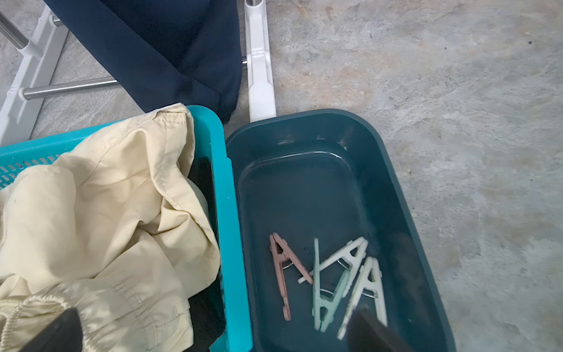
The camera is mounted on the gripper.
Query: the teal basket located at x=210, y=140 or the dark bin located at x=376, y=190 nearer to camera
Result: the teal basket
